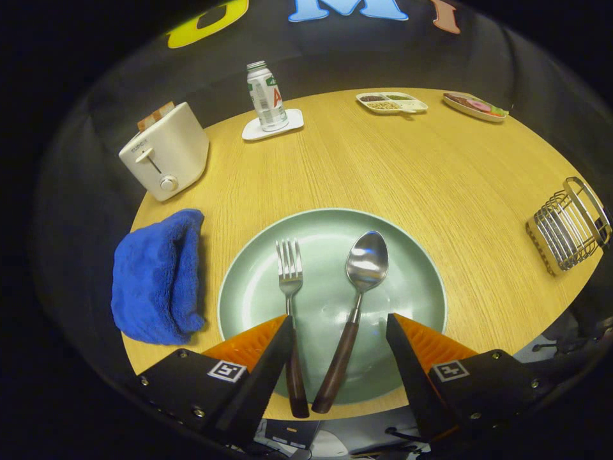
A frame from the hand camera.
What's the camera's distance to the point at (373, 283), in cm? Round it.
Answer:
17
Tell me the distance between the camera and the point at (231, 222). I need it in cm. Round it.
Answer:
27
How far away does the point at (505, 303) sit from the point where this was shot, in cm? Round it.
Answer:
13
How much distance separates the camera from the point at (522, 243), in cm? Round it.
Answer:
16
